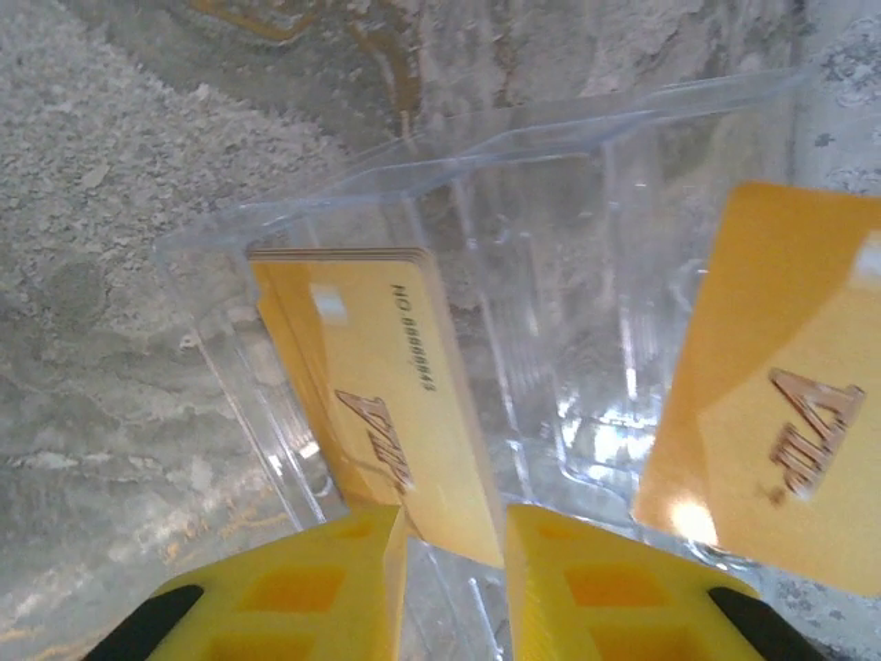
Measured from the fingertips, the yellow-orange credit card at (x=763, y=471) is 68 mm away.
